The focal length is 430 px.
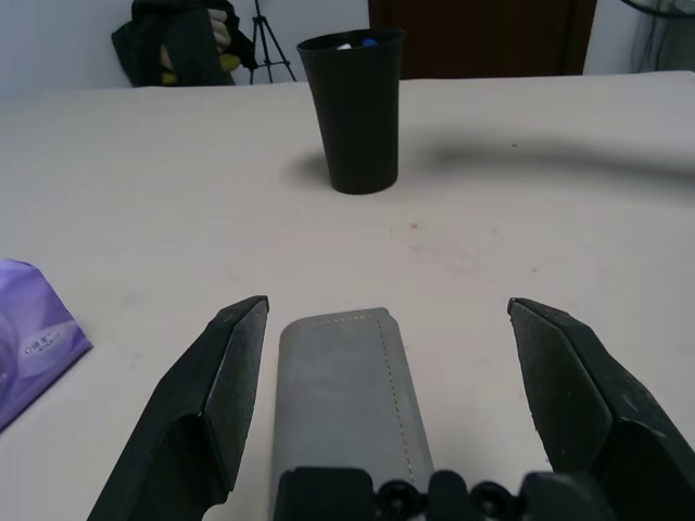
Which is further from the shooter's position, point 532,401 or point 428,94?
point 428,94

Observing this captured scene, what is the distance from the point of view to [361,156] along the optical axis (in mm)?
337

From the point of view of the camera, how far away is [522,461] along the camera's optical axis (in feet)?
0.535

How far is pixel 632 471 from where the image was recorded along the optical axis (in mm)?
72

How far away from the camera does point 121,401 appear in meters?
0.215

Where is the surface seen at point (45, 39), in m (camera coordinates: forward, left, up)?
(1.358, 0.970, 0.716)

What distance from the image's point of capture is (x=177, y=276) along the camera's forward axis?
0.978ft

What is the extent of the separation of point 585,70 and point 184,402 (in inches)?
82.22

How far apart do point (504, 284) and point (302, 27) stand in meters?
2.182

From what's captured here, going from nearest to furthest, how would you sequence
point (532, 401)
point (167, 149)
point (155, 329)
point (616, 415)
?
point (616, 415)
point (532, 401)
point (155, 329)
point (167, 149)

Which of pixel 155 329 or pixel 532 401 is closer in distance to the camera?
pixel 532 401

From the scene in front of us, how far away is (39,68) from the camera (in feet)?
4.432

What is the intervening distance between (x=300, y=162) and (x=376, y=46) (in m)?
0.170

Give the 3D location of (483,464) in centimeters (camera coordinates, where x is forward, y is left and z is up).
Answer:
(16.5, -5.3, -7.9)

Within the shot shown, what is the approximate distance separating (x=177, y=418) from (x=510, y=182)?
1.070ft

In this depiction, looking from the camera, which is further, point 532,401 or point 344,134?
point 344,134

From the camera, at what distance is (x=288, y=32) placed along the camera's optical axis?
2.105 meters

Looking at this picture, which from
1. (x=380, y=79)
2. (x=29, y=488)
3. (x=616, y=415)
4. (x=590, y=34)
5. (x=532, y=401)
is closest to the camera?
(x=616, y=415)

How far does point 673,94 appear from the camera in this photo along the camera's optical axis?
0.445 metres

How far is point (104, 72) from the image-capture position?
1555mm

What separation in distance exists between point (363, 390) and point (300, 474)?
0.114 m

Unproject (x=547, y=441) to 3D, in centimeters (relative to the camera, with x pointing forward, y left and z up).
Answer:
(9.3, -4.4, -4.0)

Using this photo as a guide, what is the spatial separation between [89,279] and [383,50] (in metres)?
0.266
